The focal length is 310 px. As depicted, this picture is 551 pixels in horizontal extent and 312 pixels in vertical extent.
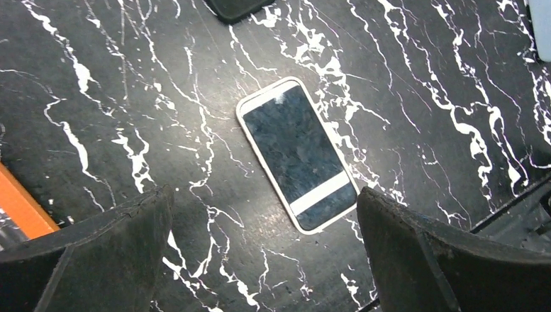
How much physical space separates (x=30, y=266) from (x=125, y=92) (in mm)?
262

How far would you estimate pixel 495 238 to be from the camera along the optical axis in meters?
0.365

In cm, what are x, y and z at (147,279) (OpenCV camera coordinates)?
(-4.9, 4.7, 11.6)

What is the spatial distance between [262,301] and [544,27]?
1.500ft

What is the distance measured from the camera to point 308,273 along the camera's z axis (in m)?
0.318

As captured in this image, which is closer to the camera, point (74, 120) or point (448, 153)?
point (74, 120)

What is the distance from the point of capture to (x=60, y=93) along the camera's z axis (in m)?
0.278

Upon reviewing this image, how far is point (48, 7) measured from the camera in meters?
0.278

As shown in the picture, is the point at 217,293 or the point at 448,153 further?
the point at 448,153

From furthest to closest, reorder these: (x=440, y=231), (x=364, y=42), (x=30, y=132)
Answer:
(x=364, y=42), (x=30, y=132), (x=440, y=231)

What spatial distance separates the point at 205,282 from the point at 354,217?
0.550ft

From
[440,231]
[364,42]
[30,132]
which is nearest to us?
[440,231]

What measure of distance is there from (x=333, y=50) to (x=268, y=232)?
205mm

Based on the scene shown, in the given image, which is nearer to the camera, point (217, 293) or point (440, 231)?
point (440, 231)

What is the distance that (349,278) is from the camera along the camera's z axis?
1.073 feet

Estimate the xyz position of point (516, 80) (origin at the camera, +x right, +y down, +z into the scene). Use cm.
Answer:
(29.6, -9.3, 37.8)

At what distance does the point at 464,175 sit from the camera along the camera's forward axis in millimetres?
359

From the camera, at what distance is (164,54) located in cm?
29.7

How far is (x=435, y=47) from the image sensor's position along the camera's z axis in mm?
357

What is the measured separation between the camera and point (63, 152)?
0.277 meters

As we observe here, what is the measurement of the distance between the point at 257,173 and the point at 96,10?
22.1cm

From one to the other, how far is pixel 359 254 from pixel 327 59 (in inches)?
8.35

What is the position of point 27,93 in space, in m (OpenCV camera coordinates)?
(-0.227, -0.057, 0.272)
